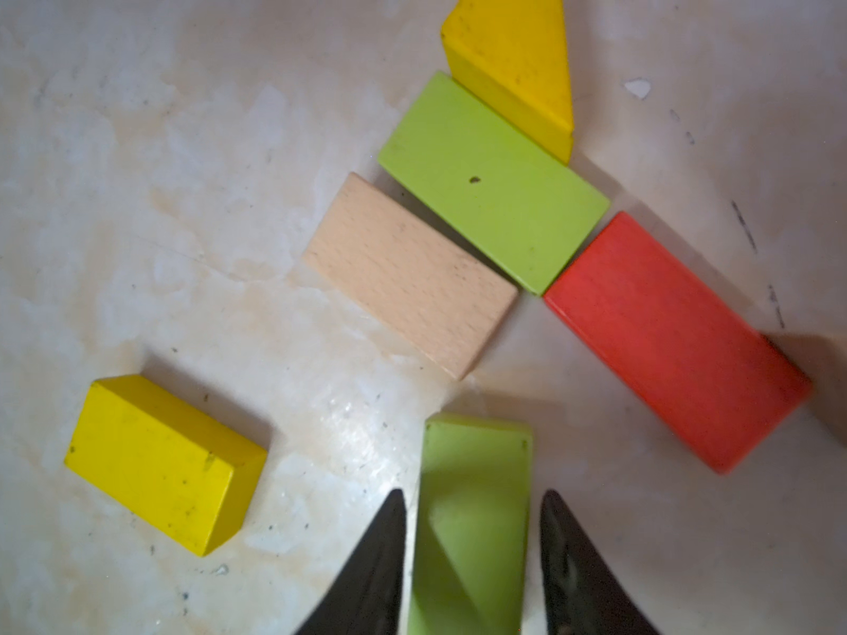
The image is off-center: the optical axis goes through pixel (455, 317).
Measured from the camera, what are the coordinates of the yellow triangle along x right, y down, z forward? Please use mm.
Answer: (12, -52, 83)
